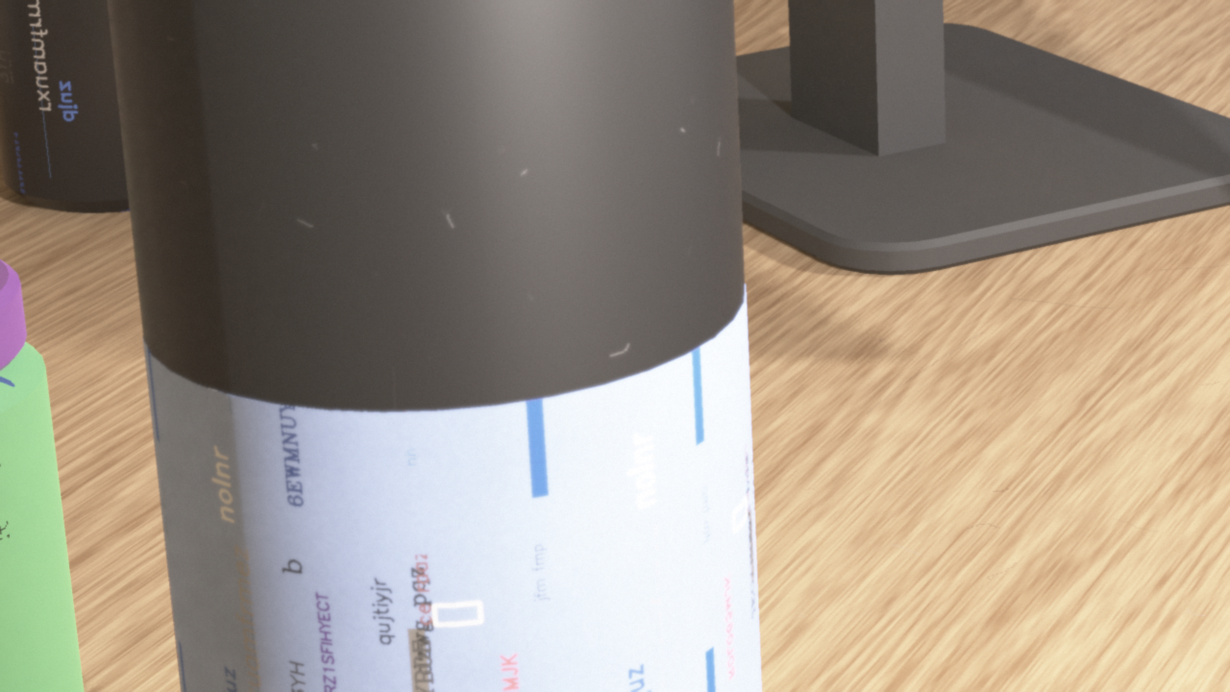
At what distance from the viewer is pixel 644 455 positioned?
44.7cm

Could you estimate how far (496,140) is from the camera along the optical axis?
0.423m

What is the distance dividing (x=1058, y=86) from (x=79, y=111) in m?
0.327

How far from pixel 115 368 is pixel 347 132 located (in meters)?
0.502

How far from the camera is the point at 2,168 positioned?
3.496 ft

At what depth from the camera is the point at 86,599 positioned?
0.763 meters

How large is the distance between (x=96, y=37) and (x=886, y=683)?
1.405ft

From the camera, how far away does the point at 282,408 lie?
43.9 centimetres

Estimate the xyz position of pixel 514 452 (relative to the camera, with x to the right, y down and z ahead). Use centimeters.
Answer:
(-1.4, 1.4, 43.8)

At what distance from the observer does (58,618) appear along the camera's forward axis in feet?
2.131

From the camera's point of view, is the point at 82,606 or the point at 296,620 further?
the point at 82,606

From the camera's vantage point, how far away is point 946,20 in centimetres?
122.6

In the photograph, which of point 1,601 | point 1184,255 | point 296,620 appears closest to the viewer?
point 296,620

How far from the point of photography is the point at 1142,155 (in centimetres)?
101.8

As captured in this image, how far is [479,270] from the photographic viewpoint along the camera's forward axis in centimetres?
42.8

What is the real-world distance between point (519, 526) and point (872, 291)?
50.8 cm

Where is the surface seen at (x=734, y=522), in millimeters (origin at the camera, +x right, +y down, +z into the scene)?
(17, 25, 469)

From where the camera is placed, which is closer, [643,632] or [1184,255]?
[643,632]

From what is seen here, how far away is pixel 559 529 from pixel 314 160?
61 millimetres

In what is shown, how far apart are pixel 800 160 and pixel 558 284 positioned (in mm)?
605

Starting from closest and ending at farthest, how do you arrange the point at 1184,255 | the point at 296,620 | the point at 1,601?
the point at 296,620 → the point at 1,601 → the point at 1184,255

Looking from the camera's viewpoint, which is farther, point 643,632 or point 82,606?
point 82,606

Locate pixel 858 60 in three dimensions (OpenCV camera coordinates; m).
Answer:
(0.077, -0.091, 1.030)
